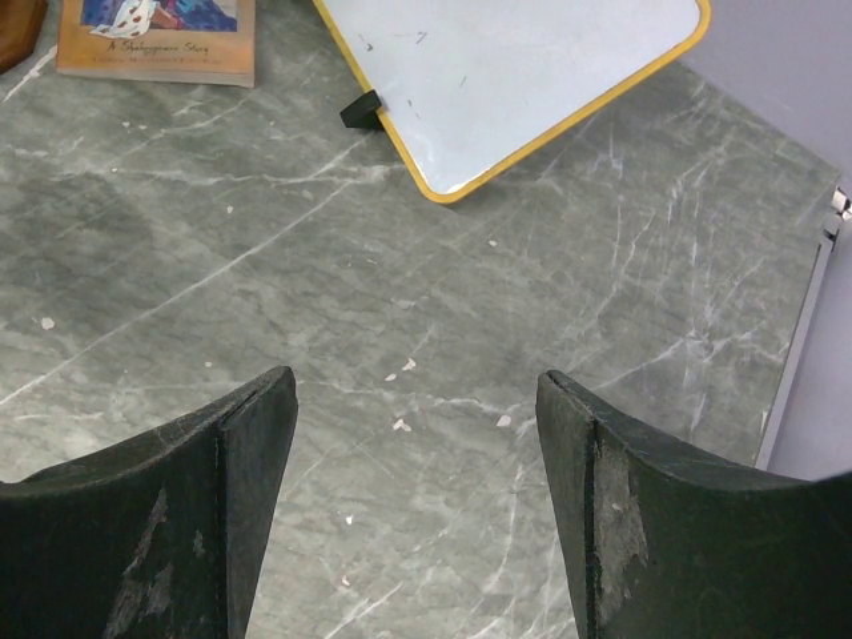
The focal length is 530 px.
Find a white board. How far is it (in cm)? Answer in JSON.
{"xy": [477, 80], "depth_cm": 35.6}
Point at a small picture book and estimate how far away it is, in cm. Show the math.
Position in the image: (167, 40)
Endpoints: (59, 38), (254, 43)
Span in the image = √((254 − 59)² + (43 − 38)²) = 195 px
True span ≈ 12.9 cm
Distance from the camera = focal length × true span / span in the image = 530 × 12.9 / 195 = 35.1 cm
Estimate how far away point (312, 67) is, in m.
0.402
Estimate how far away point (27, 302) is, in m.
0.318
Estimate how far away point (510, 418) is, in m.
0.370
